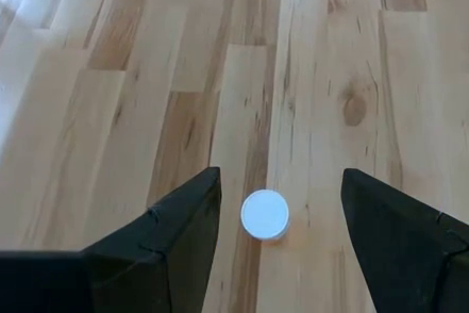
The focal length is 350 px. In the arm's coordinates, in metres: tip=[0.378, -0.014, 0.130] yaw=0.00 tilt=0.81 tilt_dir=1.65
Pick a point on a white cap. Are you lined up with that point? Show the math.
White cap: pixel (265, 213)
Going straight down, the gripper lands at: (289, 229)
Gap right in the image ≈ -0.012 m
Gap up in the image ≈ 0.008 m
Image right, in the arm's axes = (cos(yaw), sin(yaw)) = (cos(0.00), sin(0.00)) = (1.000, 0.000)
Image up, in the arm's axes = (-sin(yaw), cos(yaw)) = (0.000, 1.000)
Move = gap right × image right + gap up × image up = -0.012 × (1.000, 0.000) + 0.008 × (0.000, 1.000) = (-0.012, 0.008) m
Goal = tip + move = (0.378, -0.014) + (-0.012, 0.008) = (0.366, -0.006) m
Length of the move = √((-0.012)² + 0.008²) = 0.014 m
Lined up (within 0.02 m)? 0.014 < 0.02, so yes
